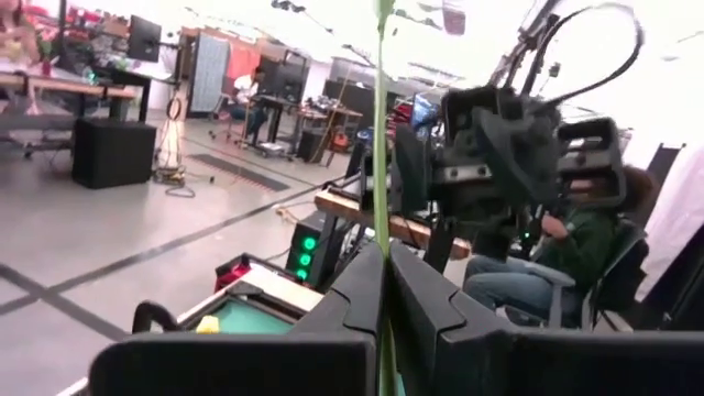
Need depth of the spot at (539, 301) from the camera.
1.775 meters
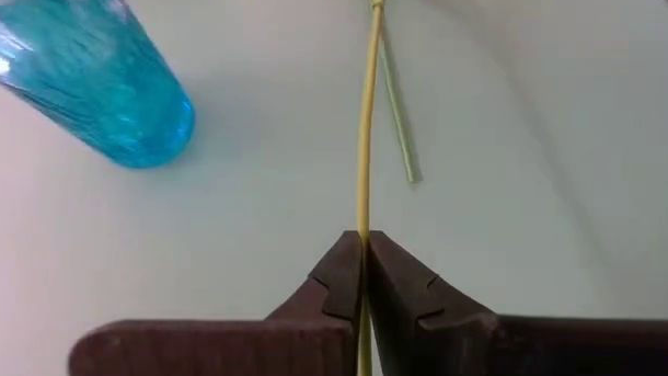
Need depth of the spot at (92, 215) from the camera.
0.205 meters
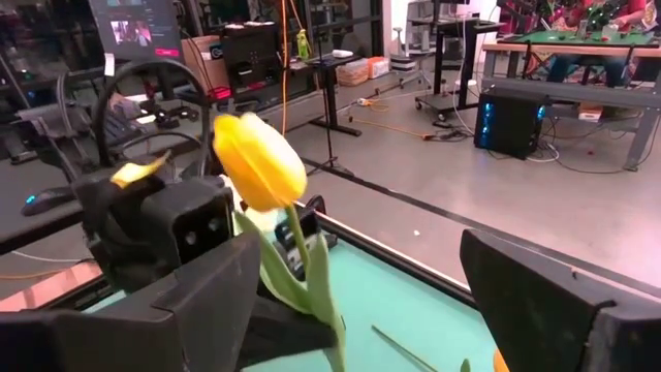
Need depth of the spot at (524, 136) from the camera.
2.817 meters
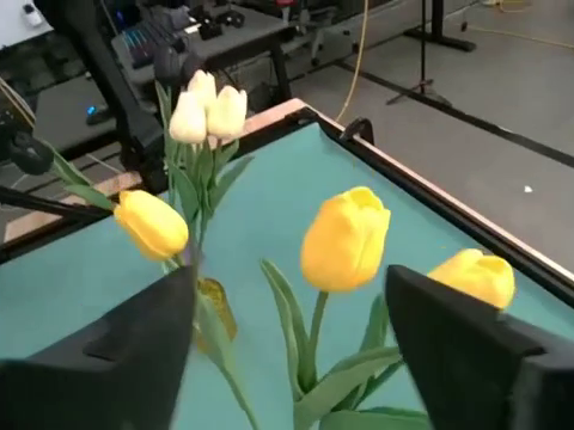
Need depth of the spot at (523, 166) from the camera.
1.957 meters
